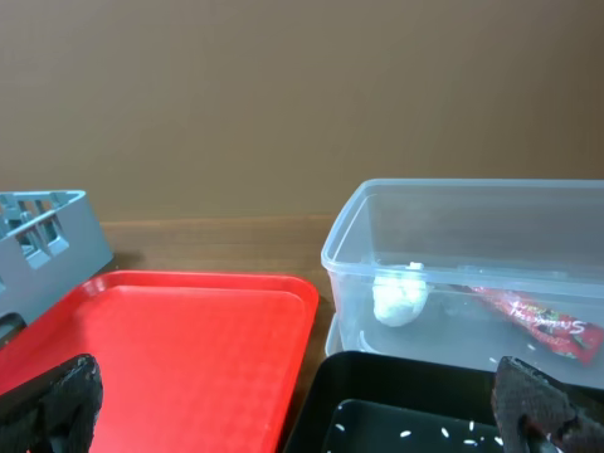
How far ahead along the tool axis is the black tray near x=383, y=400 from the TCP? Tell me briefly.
Around 0.148 metres forward.

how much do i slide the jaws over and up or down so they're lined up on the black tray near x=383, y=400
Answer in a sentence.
Shift 0.063 metres to the right and 0.171 metres down.

